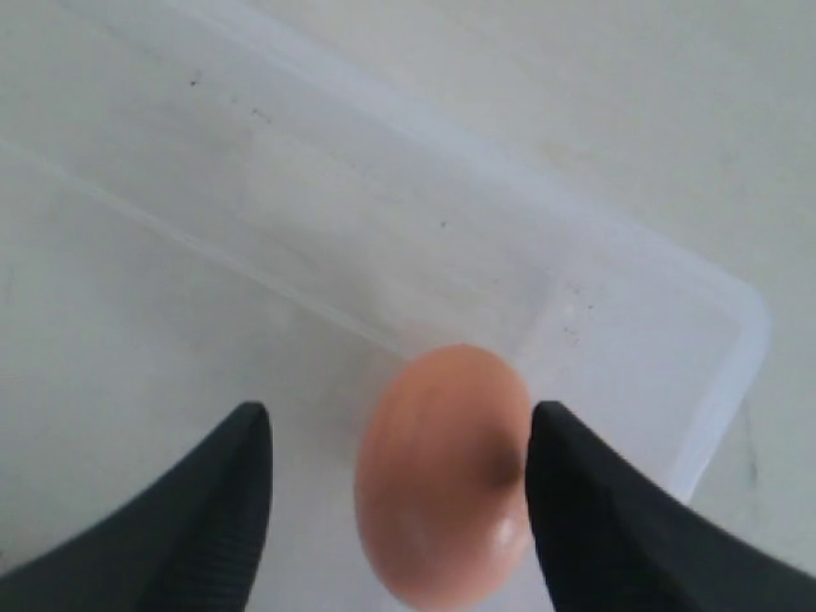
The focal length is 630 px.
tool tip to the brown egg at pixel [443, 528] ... 2 cm
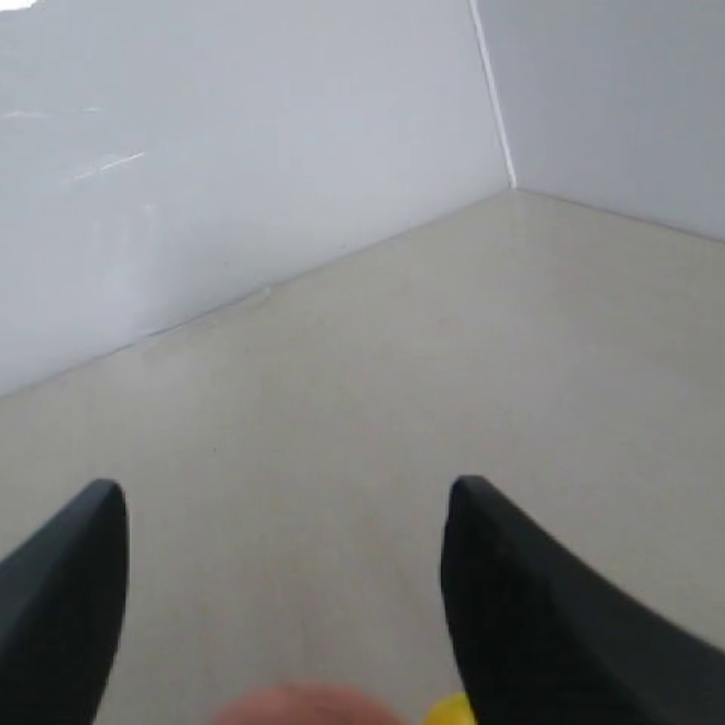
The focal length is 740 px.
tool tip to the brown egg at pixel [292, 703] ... 15 cm
